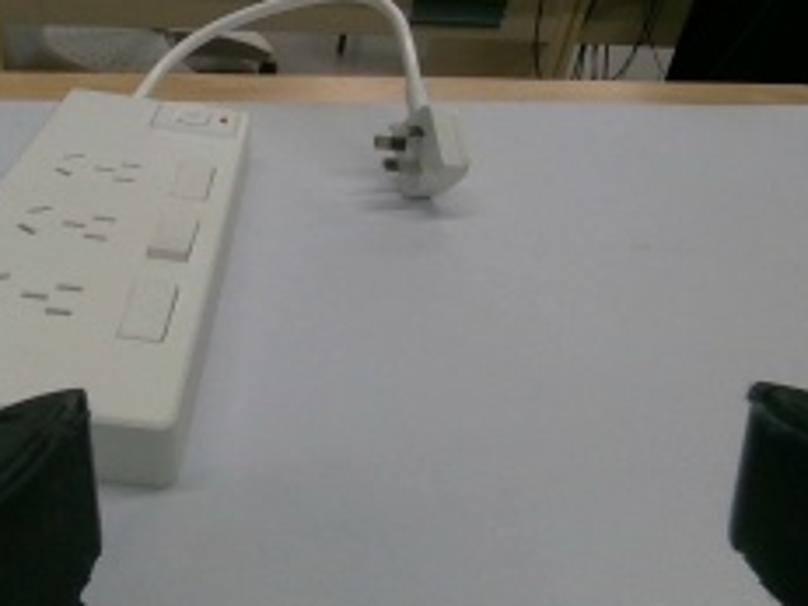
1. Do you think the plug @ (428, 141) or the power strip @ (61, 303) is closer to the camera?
The power strip is nearer.
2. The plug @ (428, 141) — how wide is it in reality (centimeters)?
Around 3.5 cm across.
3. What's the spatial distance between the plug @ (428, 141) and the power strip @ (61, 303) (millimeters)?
About 197 mm apart.
